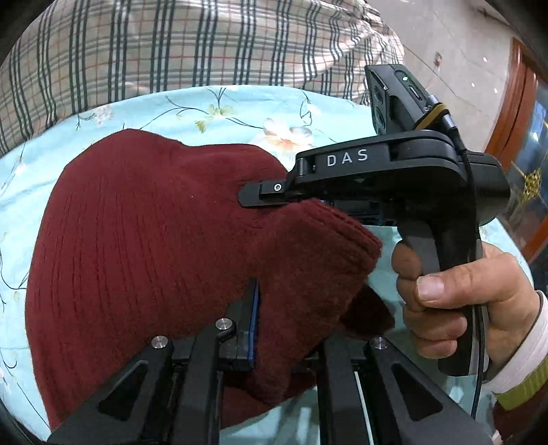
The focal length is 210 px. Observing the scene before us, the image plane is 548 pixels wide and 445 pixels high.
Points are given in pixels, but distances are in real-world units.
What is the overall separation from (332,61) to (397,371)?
0.599m

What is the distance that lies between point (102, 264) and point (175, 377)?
0.074 meters

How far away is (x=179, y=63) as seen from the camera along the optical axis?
258 mm

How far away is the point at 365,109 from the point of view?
471 mm

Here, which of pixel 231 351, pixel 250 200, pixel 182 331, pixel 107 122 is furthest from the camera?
pixel 107 122

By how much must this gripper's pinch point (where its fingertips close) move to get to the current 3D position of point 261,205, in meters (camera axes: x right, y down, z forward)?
(-0.005, -0.051, 0.010)

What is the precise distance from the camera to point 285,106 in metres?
0.347

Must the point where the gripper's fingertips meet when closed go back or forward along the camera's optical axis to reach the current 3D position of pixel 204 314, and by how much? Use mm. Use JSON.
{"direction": "back", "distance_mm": 29}

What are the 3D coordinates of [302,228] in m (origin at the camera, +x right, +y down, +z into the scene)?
(0.012, 0.000, 0.079)

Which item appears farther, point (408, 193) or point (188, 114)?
point (188, 114)

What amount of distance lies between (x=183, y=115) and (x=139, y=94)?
0.353 feet

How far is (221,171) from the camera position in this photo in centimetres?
15.9

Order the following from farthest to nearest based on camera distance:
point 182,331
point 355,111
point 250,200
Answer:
1. point 355,111
2. point 250,200
3. point 182,331

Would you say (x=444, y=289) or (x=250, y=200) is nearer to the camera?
(x=444, y=289)

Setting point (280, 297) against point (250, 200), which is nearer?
point (280, 297)

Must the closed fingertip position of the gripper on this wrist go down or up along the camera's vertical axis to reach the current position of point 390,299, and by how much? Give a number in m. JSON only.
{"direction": "down", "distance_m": 0.026}

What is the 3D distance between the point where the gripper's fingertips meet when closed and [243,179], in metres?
0.082

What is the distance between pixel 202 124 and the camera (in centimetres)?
27.5

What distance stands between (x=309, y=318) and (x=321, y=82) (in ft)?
1.751

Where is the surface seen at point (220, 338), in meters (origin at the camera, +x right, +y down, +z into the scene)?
(-0.019, 0.041, 0.071)

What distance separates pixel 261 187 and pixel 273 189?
0.036 ft

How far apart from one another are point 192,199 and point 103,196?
0.064 metres

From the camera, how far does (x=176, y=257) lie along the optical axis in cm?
10.9

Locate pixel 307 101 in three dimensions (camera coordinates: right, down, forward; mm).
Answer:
(80, -269, 382)

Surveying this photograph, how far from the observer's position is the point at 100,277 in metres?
0.084

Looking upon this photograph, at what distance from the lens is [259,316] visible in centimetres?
8.5

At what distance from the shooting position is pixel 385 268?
17.5 cm
